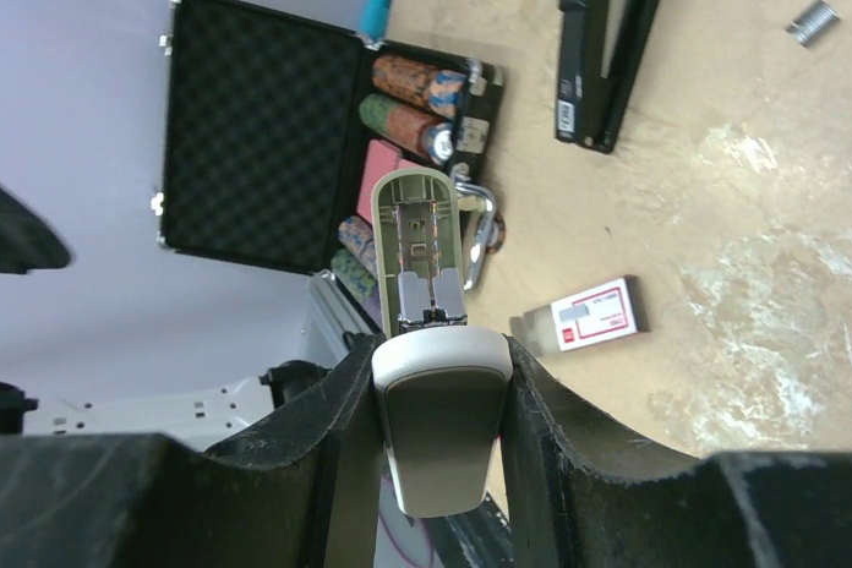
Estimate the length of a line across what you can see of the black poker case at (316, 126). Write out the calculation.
Real size: about 30.0 cm
Endpoints: (280, 270), (341, 29)
Size in the image = sqrt((341 - 280)^2 + (270 - 29)^2) = 249 px
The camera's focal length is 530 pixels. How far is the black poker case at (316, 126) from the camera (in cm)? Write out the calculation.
Depth = focal length * real size / size in the image = 530 * 30.0 / 249 = 63.9 cm
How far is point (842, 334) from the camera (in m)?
0.255
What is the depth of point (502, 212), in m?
0.464
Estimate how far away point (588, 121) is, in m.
0.350
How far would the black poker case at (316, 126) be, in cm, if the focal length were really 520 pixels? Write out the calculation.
Depth = focal length * real size / size in the image = 520 * 30.0 / 249 = 62.7 cm
